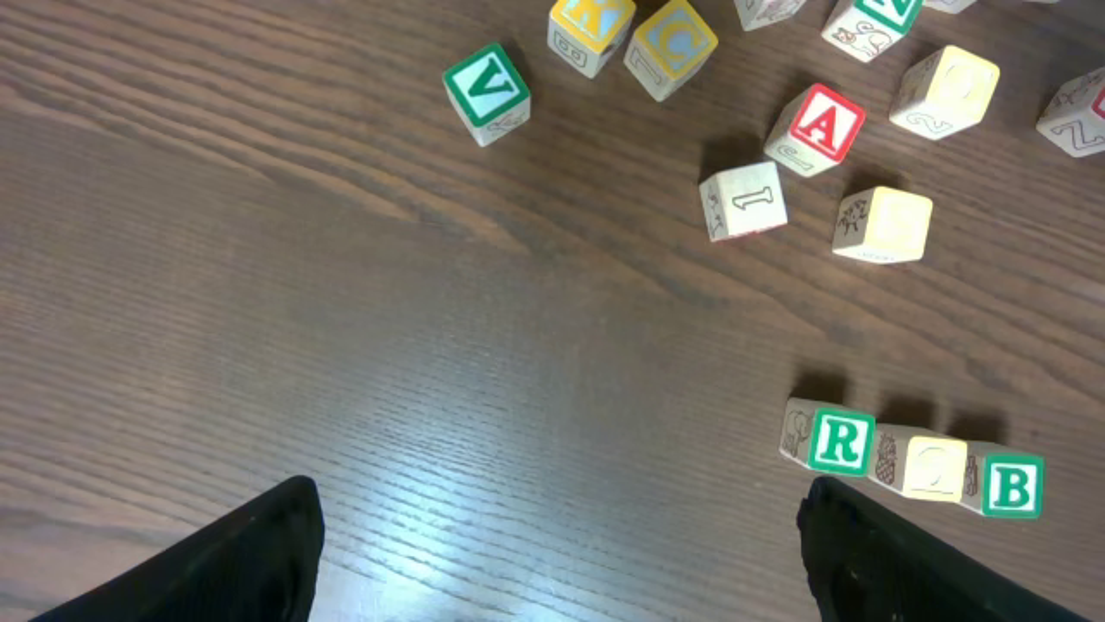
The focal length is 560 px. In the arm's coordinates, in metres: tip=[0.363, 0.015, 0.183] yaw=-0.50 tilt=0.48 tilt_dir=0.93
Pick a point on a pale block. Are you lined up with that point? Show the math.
Pale block: at (1073, 121)
Where the gripper would land: (526, 385)
Error right in the picture ≈ 0.275 m
Error up in the picture ≈ 0.135 m
Picture right, in the arm's axes = (cos(yaw), sin(yaw)) = (cos(-0.50), sin(-0.50)) = (0.878, -0.479)
Picture up, in the arm's axes = (-sin(yaw), cos(yaw)) = (0.479, 0.878)
Move = error right × picture right + error up × picture up = 0.275 × (0.878, -0.479) + 0.135 × (0.479, 0.878) = (0.306, -0.013) m
Target = tip + move = (0.363, 0.015) + (0.306, -0.013) = (0.669, 0.002) m
Length of the move = √(0.306² + (-0.013)²) = 0.306 m
Lined up (within 0.02 m)? 0.306 ≥ 0.02, so no
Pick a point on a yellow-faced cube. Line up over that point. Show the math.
Yellow-faced cube: at (950, 83)
Where the gripper would land: (526, 385)
Error right in the picture ≈ 0.199 m
Error up in the picture ≈ 0.146 m
Picture right, in the arm's axes = (cos(yaw), sin(yaw)) = (cos(-0.50), sin(-0.50)) = (0.878, -0.479)
Picture up, in the arm's axes = (-sin(yaw), cos(yaw)) = (0.479, 0.878)
Move = error right × picture right + error up × picture up = 0.199 × (0.878, -0.479) + 0.146 × (0.479, 0.878) = (0.245, 0.033) m
Target = tip + move = (0.363, 0.015) + (0.245, 0.033) = (0.608, 0.048) m
Length of the move = √(0.245² + 0.033²) = 0.247 m
Already lined up (within 0.02 m)? 0.247 ≥ 0.02, so no
